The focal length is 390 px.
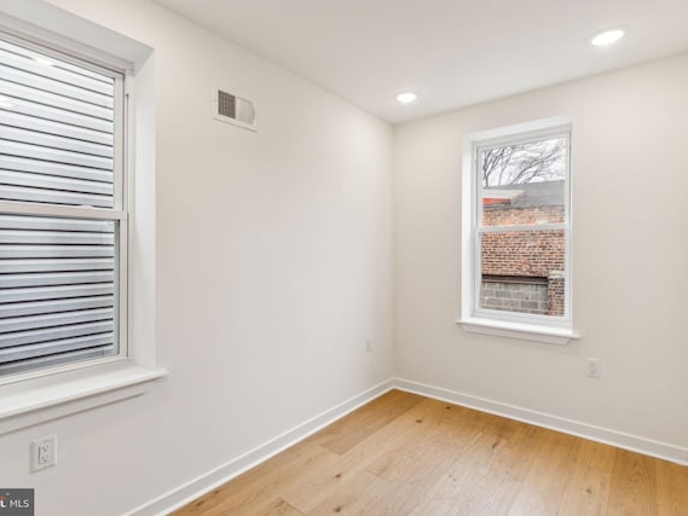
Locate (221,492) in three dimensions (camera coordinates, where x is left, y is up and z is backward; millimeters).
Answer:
(656, -1257, -2066)

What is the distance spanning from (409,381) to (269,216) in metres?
2.09

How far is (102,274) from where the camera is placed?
188 centimetres

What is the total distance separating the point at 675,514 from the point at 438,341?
1747 millimetres

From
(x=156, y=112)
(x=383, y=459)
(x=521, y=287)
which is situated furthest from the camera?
(x=521, y=287)

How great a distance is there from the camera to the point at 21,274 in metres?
1.64

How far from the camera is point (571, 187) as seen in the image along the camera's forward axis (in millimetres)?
2805

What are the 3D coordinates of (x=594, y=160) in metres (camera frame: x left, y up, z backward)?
(-1.69, 0.66, -2.65)

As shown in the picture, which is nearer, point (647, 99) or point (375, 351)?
point (647, 99)

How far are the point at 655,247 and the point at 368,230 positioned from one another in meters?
1.95

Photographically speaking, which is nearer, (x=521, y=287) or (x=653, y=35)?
(x=653, y=35)

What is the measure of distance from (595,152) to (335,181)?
179 centimetres

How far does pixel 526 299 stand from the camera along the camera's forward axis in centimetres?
310

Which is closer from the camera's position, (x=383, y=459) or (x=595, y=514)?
(x=595, y=514)

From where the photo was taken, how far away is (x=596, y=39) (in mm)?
2168

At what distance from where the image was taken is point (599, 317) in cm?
265

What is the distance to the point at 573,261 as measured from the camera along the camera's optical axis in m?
2.75

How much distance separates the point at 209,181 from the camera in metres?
2.08

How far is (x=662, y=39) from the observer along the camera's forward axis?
7.18 feet

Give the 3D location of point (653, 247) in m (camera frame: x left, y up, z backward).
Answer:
(-1.93, 0.07, -2.45)

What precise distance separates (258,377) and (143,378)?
28.9 inches

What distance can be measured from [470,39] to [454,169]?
1.20 m

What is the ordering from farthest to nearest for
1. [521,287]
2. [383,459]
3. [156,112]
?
[521,287] → [383,459] → [156,112]
